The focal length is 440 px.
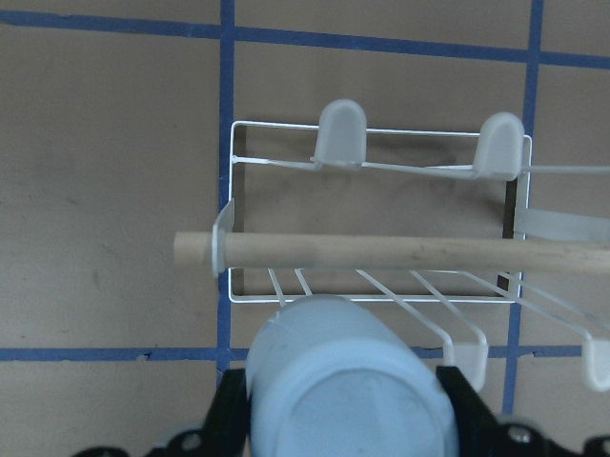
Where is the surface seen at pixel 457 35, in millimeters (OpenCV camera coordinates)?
(115, -147, 337)

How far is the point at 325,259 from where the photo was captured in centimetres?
16.8

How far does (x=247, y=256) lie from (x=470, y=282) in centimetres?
25.3

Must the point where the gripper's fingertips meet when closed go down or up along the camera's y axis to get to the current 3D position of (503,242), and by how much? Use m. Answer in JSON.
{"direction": "up", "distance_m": 0.052}

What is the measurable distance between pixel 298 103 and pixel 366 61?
60mm

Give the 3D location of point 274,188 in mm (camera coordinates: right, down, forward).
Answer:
(-25, -31, 333)

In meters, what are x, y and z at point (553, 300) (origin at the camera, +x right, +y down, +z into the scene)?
(0.206, 0.060, 0.370)

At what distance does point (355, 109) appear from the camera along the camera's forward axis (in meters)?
0.176

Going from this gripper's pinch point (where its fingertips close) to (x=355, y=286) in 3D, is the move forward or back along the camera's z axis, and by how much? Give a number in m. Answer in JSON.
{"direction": "forward", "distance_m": 0.189}

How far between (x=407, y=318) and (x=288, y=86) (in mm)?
204

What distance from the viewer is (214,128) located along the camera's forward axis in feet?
1.064

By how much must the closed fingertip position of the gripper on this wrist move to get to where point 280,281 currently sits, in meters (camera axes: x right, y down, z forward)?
(-0.032, -0.017, 0.181)

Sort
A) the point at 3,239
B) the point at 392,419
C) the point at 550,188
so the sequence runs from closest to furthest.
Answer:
the point at 392,419 < the point at 3,239 < the point at 550,188

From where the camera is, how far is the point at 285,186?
0.334 m

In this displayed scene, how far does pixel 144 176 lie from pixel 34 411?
0.197 metres

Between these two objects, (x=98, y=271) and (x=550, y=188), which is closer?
(x=98, y=271)

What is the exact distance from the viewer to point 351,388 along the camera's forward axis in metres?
0.135

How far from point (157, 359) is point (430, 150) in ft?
0.867

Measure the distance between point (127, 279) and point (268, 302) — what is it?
0.106m

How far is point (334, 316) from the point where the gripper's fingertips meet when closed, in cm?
2.5

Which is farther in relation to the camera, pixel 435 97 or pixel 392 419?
pixel 435 97

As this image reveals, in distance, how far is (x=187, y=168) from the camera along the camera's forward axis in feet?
1.067

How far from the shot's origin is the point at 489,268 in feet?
0.571

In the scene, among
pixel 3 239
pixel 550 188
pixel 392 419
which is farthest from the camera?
pixel 550 188

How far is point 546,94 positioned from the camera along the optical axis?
0.350 meters

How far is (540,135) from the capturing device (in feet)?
1.159

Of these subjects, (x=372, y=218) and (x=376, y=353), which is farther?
(x=372, y=218)
